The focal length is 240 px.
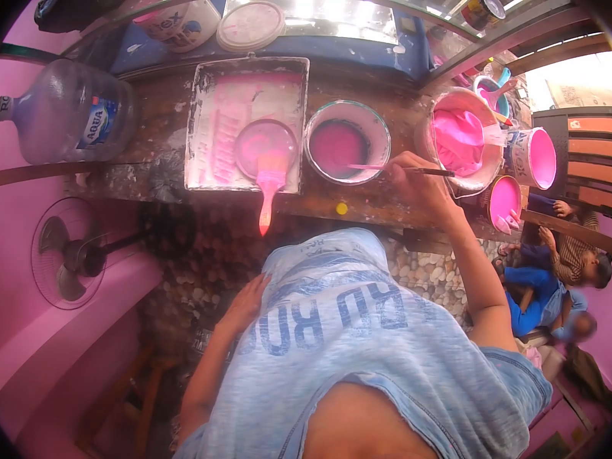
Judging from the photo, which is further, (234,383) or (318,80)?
(318,80)

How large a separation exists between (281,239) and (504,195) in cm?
120.2

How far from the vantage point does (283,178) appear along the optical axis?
51.7cm

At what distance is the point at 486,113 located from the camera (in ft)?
1.30

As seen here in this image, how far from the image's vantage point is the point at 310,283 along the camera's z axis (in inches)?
13.07

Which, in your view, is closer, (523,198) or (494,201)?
(494,201)

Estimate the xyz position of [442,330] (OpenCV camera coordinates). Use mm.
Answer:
(129, 95, 180)

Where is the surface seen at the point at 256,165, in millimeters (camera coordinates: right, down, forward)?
(-116, -153, 535)

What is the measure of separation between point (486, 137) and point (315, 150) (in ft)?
1.39

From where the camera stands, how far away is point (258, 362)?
0.20 m

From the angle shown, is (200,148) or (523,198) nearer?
(200,148)

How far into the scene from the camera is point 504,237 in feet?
2.00

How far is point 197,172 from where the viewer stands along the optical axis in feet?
1.75

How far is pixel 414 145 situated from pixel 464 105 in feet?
0.61

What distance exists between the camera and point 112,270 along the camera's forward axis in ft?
2.77

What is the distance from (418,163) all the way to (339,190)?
29.9 cm

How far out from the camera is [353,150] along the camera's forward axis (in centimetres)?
54.7

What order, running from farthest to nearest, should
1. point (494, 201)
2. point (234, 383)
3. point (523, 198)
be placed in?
1. point (523, 198)
2. point (494, 201)
3. point (234, 383)

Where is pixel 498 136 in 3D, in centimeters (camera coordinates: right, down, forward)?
(44.5, -21.6, 37.5)

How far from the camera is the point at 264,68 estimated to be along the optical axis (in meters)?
0.48

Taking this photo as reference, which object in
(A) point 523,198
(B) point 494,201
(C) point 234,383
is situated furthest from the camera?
(A) point 523,198

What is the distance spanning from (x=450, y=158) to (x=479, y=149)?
0.12 m

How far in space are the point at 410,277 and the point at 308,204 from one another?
1.17 metres
